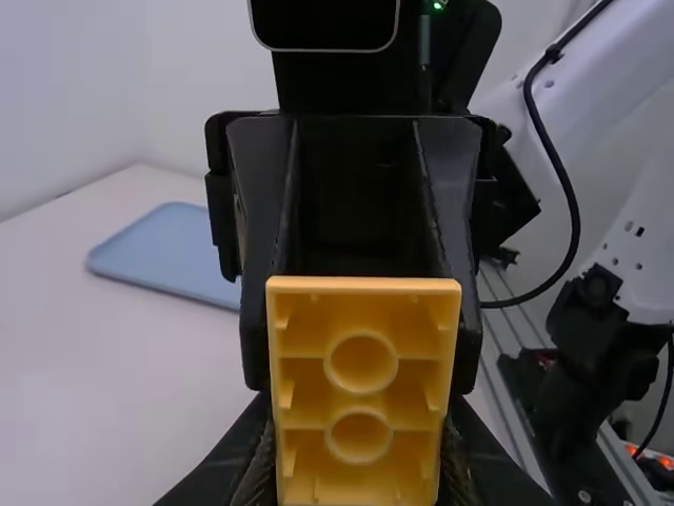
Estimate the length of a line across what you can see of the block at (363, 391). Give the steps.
Physical size ≈ 2.9 cm
Edges: (272, 391), (449, 391)
Size in the image = 449 - 272 = 177 px
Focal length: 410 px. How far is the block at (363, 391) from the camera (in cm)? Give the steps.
Depth = focal length × physical size / size in the image = 410 × 2.9 / 177 = 6.7 cm
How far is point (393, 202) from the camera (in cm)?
13.5
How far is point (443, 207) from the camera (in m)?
0.093
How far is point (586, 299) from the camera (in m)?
0.360
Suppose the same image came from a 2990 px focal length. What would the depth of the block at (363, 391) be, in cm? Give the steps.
Depth = focal length × physical size / size in the image = 2990 × 2.9 / 177 = 49.0 cm
